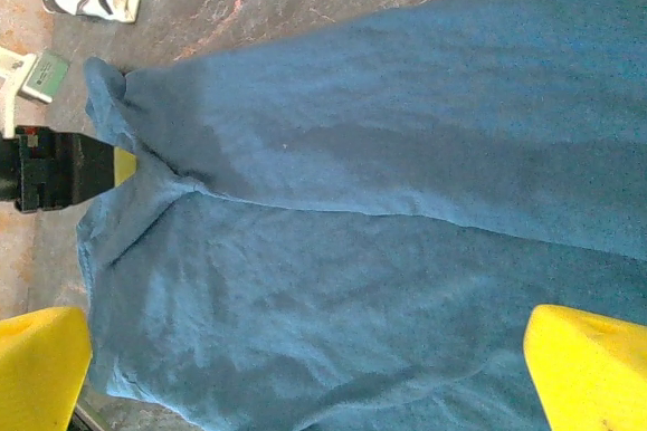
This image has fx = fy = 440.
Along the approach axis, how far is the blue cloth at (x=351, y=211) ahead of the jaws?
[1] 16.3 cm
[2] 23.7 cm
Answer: 1
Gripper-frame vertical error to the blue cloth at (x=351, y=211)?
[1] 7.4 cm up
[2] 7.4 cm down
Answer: 2
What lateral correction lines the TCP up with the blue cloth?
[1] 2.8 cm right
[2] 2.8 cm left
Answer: 1
